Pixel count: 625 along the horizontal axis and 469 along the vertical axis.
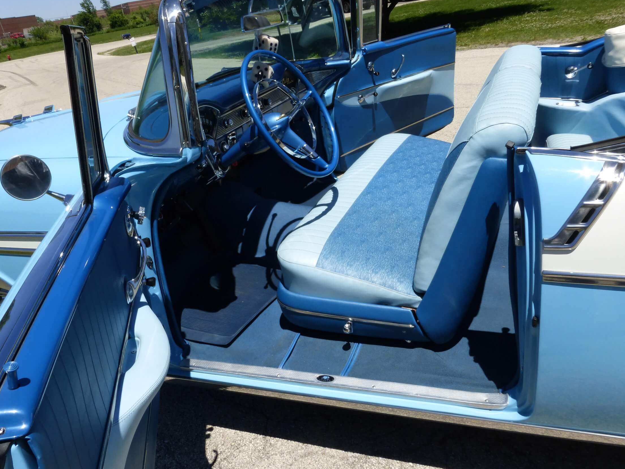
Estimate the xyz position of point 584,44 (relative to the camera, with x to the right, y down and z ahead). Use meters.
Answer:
(1.49, -1.04, 2.89)

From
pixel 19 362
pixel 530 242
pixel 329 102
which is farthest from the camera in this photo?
pixel 329 102

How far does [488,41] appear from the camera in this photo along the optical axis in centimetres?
1047

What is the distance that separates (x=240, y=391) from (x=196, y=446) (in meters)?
0.41

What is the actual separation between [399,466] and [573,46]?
239cm

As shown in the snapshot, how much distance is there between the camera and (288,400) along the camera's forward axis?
2051 millimetres

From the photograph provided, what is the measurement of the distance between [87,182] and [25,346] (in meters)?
0.62

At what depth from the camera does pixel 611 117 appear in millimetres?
2664

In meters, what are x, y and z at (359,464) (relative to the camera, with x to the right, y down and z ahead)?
(0.18, 0.90, 2.05)

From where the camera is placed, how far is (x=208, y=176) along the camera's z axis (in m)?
2.60

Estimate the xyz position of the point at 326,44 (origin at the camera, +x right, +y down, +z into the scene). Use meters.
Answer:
(0.09, -1.24, 3.46)

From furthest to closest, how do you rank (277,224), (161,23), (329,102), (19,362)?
(329,102) > (277,224) > (161,23) > (19,362)

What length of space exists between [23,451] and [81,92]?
993 mm

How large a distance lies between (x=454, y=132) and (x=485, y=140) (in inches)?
165

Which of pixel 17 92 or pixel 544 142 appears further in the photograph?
pixel 17 92

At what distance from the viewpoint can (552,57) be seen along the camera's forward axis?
2.84 meters

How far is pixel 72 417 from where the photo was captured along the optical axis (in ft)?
3.45

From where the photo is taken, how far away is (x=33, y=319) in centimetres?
109

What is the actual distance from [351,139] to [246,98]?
67.4 inches

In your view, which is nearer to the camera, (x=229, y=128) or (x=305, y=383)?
(x=305, y=383)

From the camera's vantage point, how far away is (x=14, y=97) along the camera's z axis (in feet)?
38.4

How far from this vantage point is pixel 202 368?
2.10 metres

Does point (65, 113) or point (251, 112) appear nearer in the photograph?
point (251, 112)
